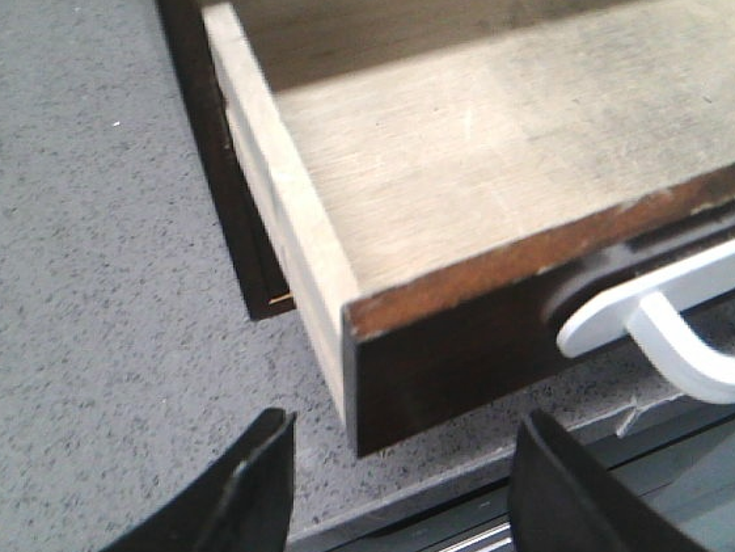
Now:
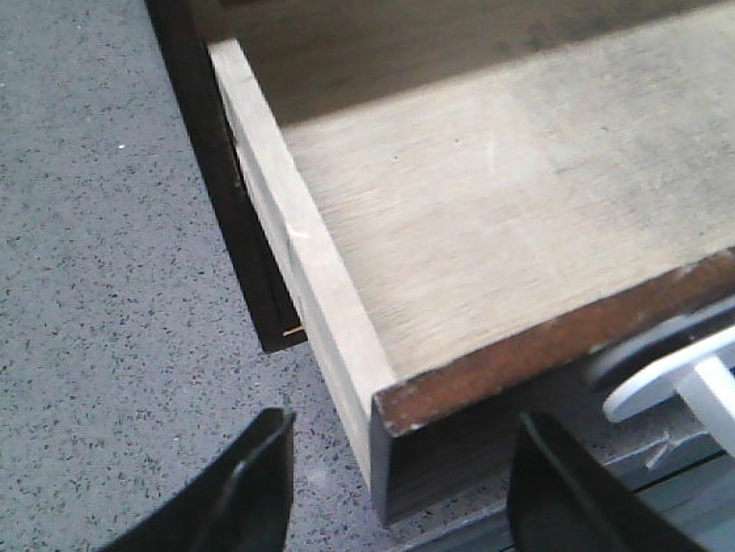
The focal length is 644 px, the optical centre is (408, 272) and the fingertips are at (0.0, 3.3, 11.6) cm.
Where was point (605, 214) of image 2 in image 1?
[573, 179]
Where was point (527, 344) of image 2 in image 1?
[482, 265]
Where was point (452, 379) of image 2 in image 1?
[414, 294]
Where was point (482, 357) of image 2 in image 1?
[442, 276]
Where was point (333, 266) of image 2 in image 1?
[313, 206]
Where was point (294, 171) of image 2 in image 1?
[279, 121]
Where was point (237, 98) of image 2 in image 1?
[228, 58]
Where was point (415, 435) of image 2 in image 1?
[380, 343]
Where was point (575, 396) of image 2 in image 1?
[533, 335]
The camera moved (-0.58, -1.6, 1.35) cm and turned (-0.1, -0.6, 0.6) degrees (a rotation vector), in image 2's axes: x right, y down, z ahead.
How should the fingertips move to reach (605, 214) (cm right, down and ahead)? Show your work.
In image 1: (573, 179)
Lens distortion: small
Without the rotation = (573, 179) rotated by (0.1, 0.6, -0.6) degrees = (579, 176)
Parallax in y = 176 - 214 = -38 px
Pixels from centre = 176 - 272 = -96 px
Depth = (focal length * move down - pixels from centre * move ahead) / parallax = (644 * (-1.6) - (-96) * 1.35) / (-38) = (-1030.4 - (-129.6)) / (-38) = -900.8 / (-38) = 23.7 cm
Right of the camera = (x - centre x) * depth / focal length = (605 - 408) * 23.7 / 644 = 7.2 cm
Down from the camera = (y - centre y) * depth / focal length = (214 - 272) * 23.7 / 644 = -2.1 cm
Offset = (right, down, depth) - fingertips = (7.2, -2.1, 23.7) - (0.0, 3.3, 11.6) = (7.2, -5.4, 12.1) cm
Would closing now pinch that exact spot? no
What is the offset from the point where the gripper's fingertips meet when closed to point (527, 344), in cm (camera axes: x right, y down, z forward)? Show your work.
In image 1: (482, 265)
Lens distortion: small
Without the rotation = (482, 265) rotated by (0.1, 0.6, -0.6) degrees = (489, 263)
Parallax in y = 263 - 344 = -81 px
Pixels from centre = 263 - 272 = -9 px
Depth = (focal length * move down - pixels from centre * move ahead) / parallax = (644 * (-1.6) - (-9) * 1.35) / (-81) = (-1030.4 - (-12.15)) / (-81) = -1018.25 / (-81) = 12.6 cm
Right of the camera = (x - centre x) * depth / focal length = (527 - 408) * 12.6 / 644 = 2.3 cm
Down from the camera = (y - centre y) * depth / focal length = (344 - 272) * 12.6 / 644 = 1.4 cm
Offset = (right, down, depth) - fingertips = (2.3, 1.4, 12.6) - (0.0, 3.3, 11.6) = (2.3, -1.9, 1.0) cm
Would closing now pinch that exact spot? no
